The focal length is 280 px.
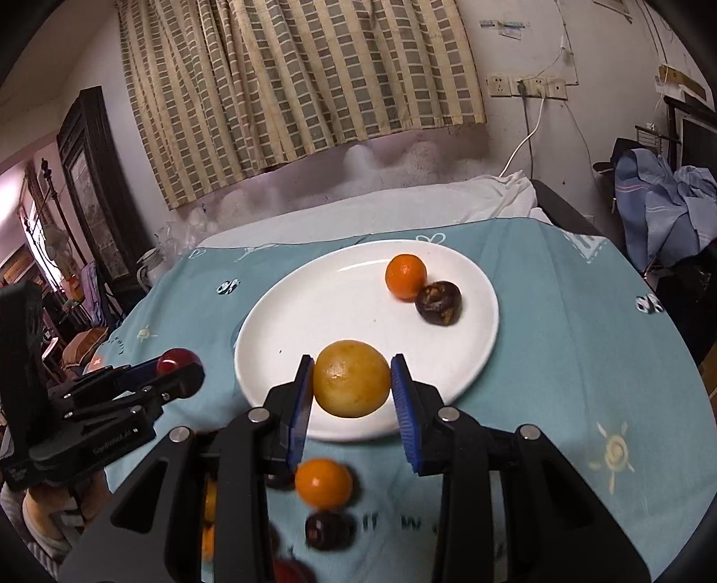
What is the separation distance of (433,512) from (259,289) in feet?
1.190

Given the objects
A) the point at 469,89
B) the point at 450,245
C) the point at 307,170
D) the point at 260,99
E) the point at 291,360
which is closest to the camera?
the point at 291,360

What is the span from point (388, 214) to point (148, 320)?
49.5 cm

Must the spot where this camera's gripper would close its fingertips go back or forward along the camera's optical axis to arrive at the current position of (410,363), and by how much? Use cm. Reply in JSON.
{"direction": "forward", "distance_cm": 9.7}

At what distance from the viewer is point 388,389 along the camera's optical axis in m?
0.114

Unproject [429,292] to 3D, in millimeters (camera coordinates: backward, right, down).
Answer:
(-254, 70, -1)

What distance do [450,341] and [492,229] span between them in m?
0.180

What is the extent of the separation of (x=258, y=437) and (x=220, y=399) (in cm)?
22.4

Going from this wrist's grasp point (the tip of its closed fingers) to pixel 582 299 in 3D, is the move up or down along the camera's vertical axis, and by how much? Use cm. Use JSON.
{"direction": "up", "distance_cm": 3.1}

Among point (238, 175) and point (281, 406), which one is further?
point (238, 175)

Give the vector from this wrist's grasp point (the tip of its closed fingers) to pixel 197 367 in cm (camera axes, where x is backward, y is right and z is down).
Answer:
(-3.5, -11.0, 1.5)

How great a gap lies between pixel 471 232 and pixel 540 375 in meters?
0.223

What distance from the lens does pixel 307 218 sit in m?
0.589

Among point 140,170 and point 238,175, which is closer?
point 238,175

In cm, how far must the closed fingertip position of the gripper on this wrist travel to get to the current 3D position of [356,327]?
15.3

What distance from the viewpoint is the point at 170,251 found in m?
1.025

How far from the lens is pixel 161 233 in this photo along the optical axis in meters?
1.342

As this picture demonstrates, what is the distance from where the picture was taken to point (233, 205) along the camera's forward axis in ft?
3.848

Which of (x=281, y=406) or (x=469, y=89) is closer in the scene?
(x=281, y=406)

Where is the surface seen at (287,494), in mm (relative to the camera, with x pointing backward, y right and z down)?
(-160, -51, 150)

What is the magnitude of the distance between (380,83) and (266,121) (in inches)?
16.08

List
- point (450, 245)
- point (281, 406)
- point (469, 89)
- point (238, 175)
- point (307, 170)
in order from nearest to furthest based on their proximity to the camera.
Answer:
point (281, 406) → point (450, 245) → point (469, 89) → point (238, 175) → point (307, 170)

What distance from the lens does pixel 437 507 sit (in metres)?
0.128

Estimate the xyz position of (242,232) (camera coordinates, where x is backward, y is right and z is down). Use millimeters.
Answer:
(-666, -293, -158)

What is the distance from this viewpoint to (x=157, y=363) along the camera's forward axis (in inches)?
6.53

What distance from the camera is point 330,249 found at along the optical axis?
44.1 cm

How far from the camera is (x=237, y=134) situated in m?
0.830
